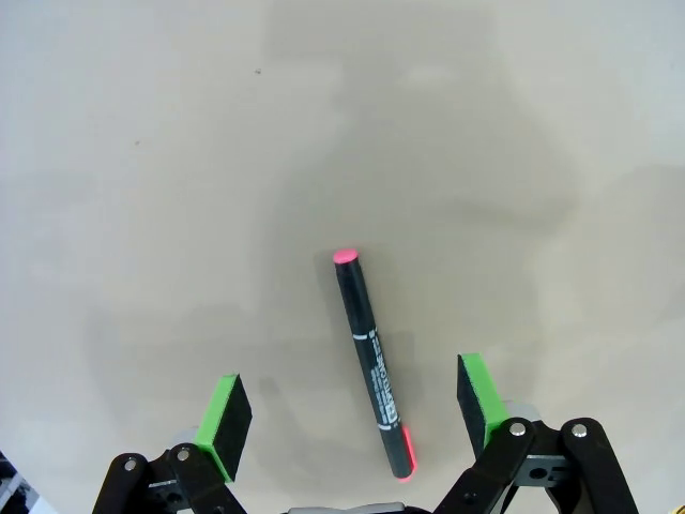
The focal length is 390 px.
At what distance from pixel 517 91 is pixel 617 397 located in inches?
6.81

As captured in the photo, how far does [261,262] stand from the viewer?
6.04 inches

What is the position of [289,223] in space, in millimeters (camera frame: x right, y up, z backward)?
(-20, 16, -146)

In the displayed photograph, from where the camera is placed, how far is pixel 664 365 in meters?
0.162

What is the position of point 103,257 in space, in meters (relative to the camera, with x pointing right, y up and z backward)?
(-0.112, 0.004, -0.158)

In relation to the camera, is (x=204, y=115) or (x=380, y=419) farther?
(x=380, y=419)

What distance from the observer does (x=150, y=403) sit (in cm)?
19.2

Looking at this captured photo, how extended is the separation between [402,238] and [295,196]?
43mm

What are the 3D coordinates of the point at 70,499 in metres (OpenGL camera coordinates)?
(-0.276, -0.237, -0.270)

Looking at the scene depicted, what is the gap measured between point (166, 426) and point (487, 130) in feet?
0.732

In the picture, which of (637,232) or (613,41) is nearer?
(613,41)

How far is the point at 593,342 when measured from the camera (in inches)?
6.22

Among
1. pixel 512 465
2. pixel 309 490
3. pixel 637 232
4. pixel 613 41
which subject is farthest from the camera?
pixel 309 490

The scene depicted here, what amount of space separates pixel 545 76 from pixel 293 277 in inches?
4.93

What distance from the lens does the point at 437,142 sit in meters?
0.130

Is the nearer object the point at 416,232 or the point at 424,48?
the point at 424,48

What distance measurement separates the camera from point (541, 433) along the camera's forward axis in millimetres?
95

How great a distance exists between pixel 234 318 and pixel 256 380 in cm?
3.5

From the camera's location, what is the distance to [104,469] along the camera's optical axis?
0.231m

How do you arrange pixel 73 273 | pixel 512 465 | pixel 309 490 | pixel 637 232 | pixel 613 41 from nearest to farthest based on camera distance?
pixel 512 465, pixel 613 41, pixel 637 232, pixel 73 273, pixel 309 490

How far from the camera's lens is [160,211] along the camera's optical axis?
148 mm

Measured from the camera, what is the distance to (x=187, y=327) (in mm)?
169

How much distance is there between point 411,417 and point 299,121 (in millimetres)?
144
